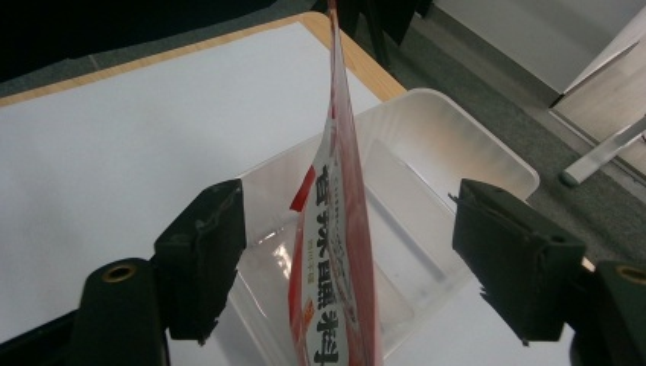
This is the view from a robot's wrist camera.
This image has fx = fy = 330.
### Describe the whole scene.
A red and white packet with dark printed characters stands upright between two black gripper fingers, over a translucent plastic tray. The tray is on a table with a white top and a wood-colored edge. Beyond the table there is a gray floor, with dark objects at the top and a metal leg or bar on the right.

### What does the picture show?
A robot gripper's two black fingers are open on either side of a red and white packet standing over a clear plastic tray.

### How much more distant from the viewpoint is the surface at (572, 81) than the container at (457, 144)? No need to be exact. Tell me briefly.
The surface at (572, 81) is farther from the camera than the container at (457, 144) by 1060mm.

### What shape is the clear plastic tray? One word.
Rectangular

